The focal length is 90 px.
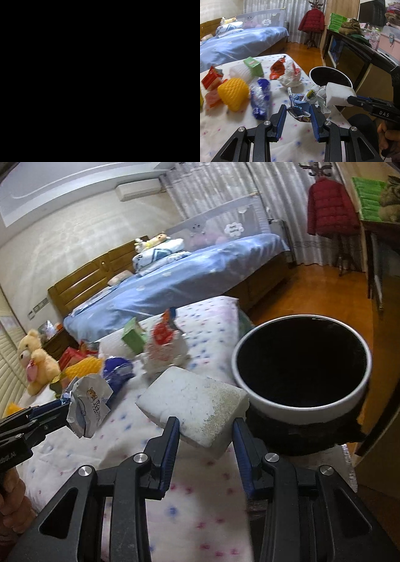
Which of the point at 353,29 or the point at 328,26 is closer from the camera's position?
the point at 353,29

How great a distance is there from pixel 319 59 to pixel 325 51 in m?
0.441

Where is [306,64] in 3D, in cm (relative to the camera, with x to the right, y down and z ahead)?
(10.3, -27.9, 145.8)

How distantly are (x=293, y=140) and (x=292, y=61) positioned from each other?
7.71 inches

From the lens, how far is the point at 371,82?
33.8 cm

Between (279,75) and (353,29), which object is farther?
(353,29)

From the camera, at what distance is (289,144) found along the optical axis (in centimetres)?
13.2

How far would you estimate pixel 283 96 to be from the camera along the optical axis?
0.224 m

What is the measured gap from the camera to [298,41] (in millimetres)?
2467

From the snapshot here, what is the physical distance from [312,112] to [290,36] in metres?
2.669

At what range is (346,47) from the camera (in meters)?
0.559

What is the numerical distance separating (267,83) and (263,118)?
0.281ft

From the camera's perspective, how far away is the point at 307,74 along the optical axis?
1229 mm

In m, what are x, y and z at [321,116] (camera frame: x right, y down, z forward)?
(0.024, 0.038, 0.088)

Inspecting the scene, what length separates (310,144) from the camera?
5.36 inches

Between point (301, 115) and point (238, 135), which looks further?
point (301, 115)

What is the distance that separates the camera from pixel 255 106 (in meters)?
0.157

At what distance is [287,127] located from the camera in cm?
16.1

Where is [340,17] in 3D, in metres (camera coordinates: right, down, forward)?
(0.729, -1.135, 1.126)

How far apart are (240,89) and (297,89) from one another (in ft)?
0.499

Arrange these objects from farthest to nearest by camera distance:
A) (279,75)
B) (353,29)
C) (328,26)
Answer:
(328,26) → (353,29) → (279,75)

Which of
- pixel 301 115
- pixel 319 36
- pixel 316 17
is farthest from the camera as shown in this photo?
pixel 319 36

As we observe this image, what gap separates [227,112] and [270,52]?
3.905 ft
